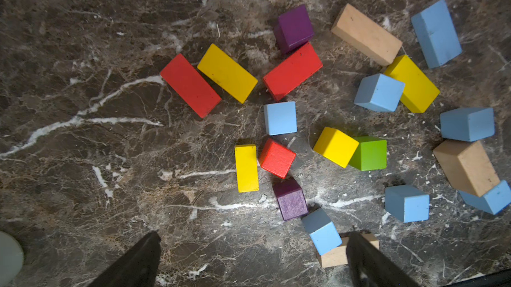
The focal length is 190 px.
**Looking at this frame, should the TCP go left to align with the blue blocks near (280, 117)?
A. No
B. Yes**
A

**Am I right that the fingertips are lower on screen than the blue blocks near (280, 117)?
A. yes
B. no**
A

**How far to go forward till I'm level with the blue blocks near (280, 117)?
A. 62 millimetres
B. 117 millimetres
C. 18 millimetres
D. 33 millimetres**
B

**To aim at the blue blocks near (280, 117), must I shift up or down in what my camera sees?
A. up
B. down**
A

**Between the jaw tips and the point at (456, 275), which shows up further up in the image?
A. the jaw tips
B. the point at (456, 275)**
A

